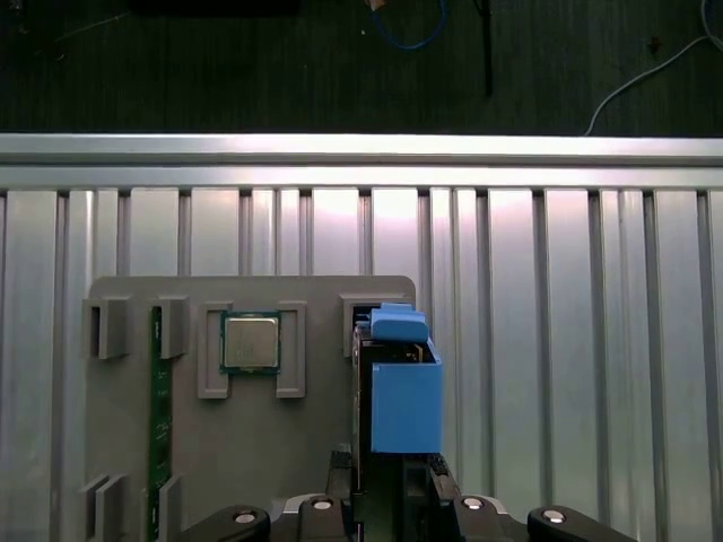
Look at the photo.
For the log: distance between the spot at (x=295, y=440) and the spot at (x=655, y=66), in millimetres?
1400
Length of the straight line joining the spot at (x=199, y=49) and the spot at (x=643, y=516), in millimetres?
1233
In this image, is the spot at (x=655, y=66) over 2000 mm away from the camera? Yes or no?
No.
Would the spot at (x=199, y=49) be more than 3000 mm from the camera in this shot? Yes or no?
No.
What is the depth value of the spot at (x=96, y=435), in millimetres?
275
Work out how far the spot at (x=295, y=440) is from the camera's viewpoint. (in millimetres)
282
